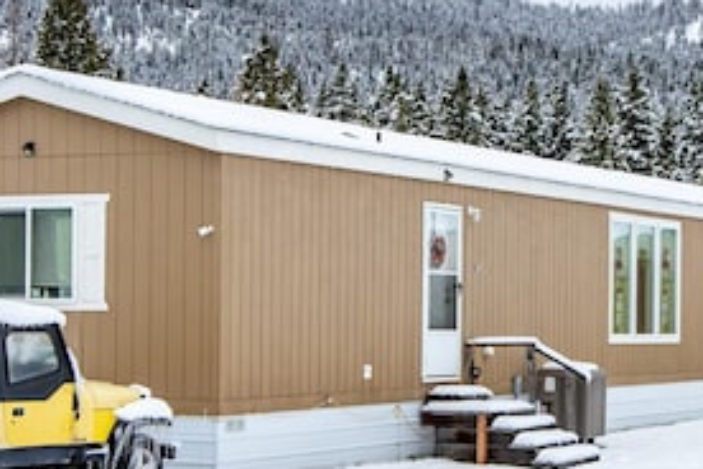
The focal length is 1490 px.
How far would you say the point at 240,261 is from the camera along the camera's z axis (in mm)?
13331

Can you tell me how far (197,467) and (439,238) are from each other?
4088 mm

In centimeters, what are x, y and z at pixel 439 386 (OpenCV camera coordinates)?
(92, 159, 1564)

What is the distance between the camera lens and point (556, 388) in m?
16.1

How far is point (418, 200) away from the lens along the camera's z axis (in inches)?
613

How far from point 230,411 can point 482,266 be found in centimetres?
428

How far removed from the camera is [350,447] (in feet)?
47.5

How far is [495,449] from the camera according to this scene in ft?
48.5

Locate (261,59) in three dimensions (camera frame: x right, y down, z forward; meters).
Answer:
(-3.18, -6.20, 54.02)

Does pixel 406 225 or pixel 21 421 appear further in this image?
pixel 406 225

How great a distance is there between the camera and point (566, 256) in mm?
17933

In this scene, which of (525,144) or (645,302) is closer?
(645,302)

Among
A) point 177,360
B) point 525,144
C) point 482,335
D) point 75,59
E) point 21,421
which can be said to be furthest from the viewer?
point 525,144

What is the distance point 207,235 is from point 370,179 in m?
2.30

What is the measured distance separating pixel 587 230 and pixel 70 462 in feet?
28.4

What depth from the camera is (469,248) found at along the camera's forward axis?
16.3 m

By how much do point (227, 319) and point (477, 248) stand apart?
407 centimetres

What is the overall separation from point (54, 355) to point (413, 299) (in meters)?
4.79

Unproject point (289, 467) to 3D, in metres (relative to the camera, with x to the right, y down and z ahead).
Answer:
(-0.57, 2.14, 13.78)

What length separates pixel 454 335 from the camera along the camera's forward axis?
1600 cm

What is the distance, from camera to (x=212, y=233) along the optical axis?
13190 millimetres

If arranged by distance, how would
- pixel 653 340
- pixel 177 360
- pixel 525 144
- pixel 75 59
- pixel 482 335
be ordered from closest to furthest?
pixel 177 360
pixel 482 335
pixel 653 340
pixel 75 59
pixel 525 144

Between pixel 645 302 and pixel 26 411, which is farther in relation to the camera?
pixel 645 302
